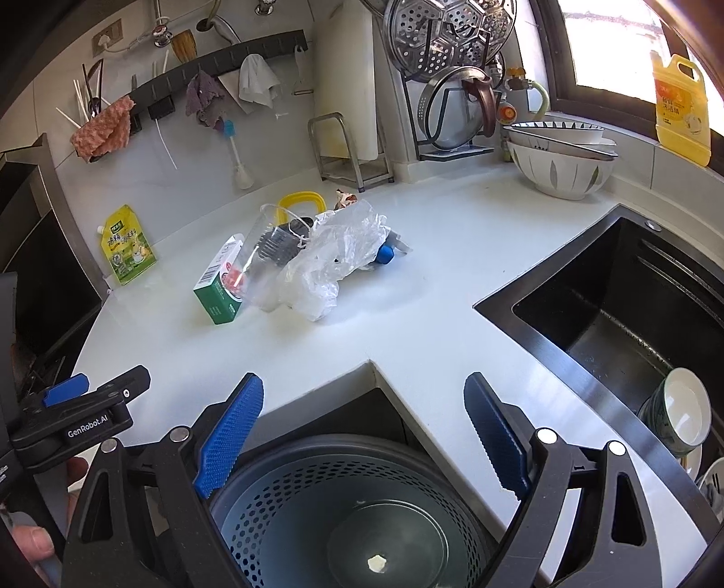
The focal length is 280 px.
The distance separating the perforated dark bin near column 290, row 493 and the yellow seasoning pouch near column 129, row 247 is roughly 65 centimeters.
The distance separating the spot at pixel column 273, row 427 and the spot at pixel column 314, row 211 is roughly 40 centimeters.
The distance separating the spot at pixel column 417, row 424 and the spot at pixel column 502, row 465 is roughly 9 centimeters.
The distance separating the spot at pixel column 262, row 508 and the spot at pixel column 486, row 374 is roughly 26 centimeters.
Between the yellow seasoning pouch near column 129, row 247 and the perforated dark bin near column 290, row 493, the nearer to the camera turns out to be the perforated dark bin.
